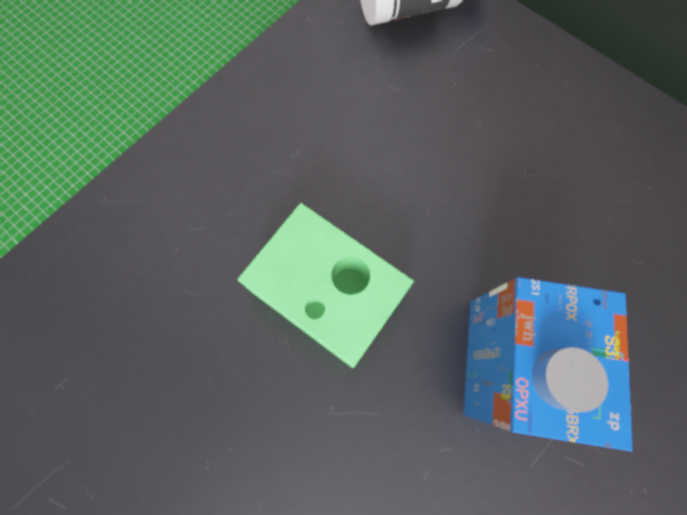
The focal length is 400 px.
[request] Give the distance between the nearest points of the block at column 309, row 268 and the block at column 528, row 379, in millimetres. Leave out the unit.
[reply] 49
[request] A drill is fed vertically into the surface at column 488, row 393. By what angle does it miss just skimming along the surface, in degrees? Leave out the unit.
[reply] 0
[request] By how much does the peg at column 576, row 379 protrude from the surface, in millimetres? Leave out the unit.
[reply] 14
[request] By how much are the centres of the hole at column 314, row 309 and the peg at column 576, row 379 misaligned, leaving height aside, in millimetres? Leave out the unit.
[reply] 133
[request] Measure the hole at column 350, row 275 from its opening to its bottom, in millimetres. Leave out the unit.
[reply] 31
